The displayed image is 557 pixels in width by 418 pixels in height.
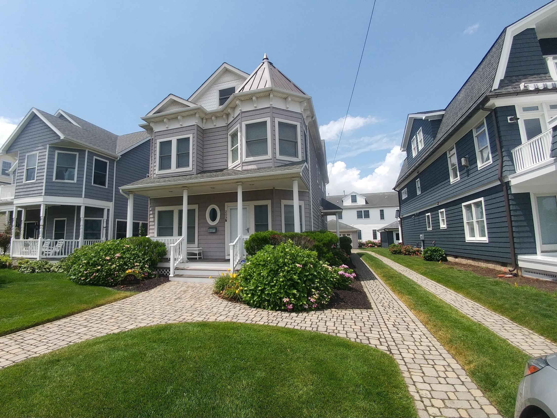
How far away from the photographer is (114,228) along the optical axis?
623 inches

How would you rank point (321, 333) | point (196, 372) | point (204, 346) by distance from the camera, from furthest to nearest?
point (321, 333) > point (204, 346) > point (196, 372)

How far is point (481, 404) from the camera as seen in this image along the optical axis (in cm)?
304

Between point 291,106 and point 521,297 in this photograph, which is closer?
point 521,297

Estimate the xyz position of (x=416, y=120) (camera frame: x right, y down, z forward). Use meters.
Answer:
(8.84, -5.84, 19.16)

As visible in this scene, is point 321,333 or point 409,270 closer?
point 321,333

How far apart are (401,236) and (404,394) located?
23942 mm

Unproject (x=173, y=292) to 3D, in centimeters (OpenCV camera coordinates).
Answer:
(-308, 240, 763)

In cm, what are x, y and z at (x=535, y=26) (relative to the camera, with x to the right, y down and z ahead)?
(949, -687, 1153)

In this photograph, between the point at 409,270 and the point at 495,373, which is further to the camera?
the point at 409,270

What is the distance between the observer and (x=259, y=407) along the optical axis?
2662mm

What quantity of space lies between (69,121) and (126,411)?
65.5 ft

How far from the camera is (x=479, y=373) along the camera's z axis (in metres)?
3.59

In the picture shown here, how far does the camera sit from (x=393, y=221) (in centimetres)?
4010

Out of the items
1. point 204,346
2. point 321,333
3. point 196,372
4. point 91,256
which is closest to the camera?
point 196,372

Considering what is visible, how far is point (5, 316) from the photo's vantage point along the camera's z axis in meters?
5.01

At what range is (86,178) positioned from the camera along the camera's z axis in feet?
46.3

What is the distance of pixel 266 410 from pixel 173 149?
11909 mm

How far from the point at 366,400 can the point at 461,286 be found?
23.2ft

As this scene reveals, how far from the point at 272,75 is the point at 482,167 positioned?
30.1ft

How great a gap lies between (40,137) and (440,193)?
2201cm

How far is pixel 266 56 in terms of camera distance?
12.8 m

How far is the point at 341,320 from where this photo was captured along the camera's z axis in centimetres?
550
